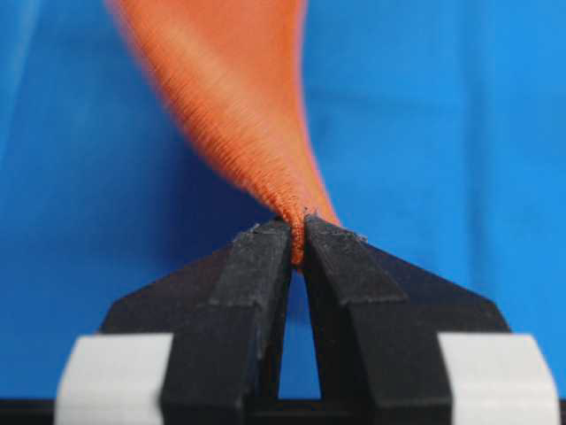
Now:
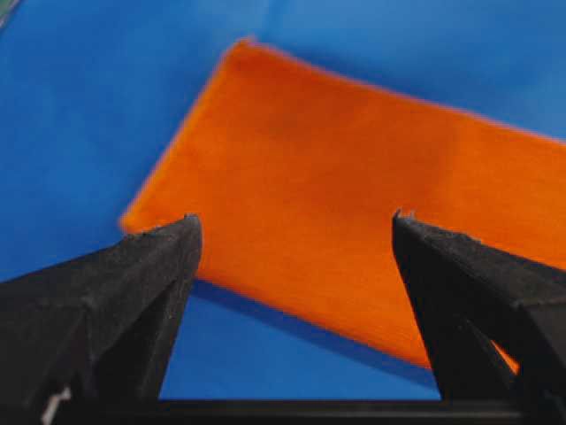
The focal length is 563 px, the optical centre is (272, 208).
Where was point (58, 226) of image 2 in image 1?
out of view
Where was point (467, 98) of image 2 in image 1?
out of view
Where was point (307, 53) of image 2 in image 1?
out of view
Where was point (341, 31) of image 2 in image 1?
out of view
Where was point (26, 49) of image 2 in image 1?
out of view
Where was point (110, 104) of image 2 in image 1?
out of view
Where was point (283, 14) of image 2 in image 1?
out of view
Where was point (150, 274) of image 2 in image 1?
on the gripper
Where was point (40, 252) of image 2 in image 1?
out of view
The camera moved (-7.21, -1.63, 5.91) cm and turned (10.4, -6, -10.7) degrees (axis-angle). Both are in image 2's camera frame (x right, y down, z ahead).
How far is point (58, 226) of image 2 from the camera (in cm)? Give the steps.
Match in image 1: out of view, so can't triangulate
Estimated depth ≈ 29.9 cm
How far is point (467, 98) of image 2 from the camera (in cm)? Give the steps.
Match in image 1: out of view, so can't triangulate
Estimated depth ≈ 34.0 cm
